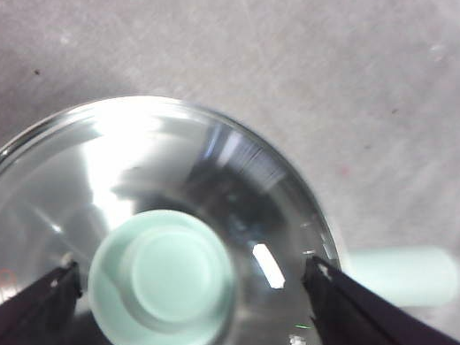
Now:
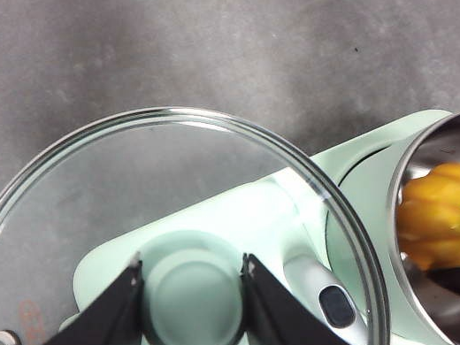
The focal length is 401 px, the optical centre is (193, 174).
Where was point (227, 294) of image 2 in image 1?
moved
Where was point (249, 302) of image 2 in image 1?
on the gripper
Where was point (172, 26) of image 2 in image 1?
out of view
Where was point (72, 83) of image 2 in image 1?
out of view
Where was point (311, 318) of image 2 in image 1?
on the gripper
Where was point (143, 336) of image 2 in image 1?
on the gripper
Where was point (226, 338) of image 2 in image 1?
moved
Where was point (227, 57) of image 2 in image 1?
out of view
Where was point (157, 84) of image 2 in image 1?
out of view
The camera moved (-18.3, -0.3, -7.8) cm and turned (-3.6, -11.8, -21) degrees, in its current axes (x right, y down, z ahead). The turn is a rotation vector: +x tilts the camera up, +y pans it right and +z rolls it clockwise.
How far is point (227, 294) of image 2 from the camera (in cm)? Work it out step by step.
In image 1: it moved, so can't triangulate
Depth by eye ≈ 10.6 cm
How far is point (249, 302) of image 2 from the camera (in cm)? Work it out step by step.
In image 1: it moves with the camera, so can't triangulate
Depth by eye ≈ 10.6 cm
